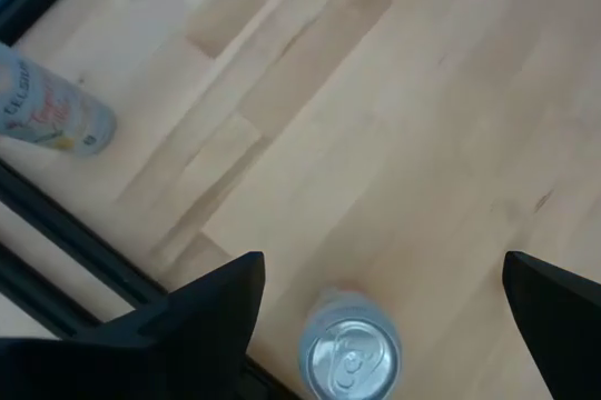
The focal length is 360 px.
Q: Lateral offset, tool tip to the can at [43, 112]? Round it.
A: 9 inches left
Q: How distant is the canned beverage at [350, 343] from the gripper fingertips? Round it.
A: 5 inches
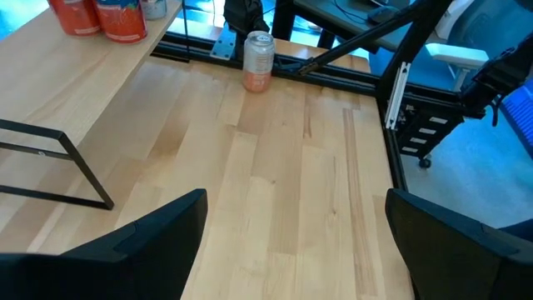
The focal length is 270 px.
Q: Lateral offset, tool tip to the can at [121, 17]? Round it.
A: 9 inches left
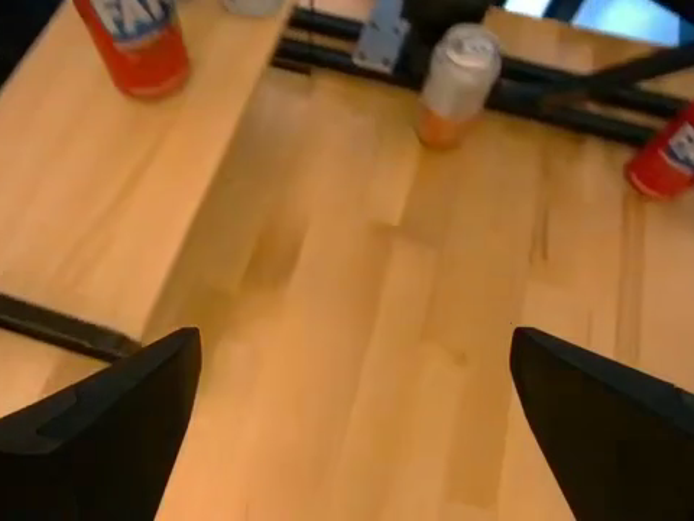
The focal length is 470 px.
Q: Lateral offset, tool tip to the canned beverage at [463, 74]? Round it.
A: 5 inches right
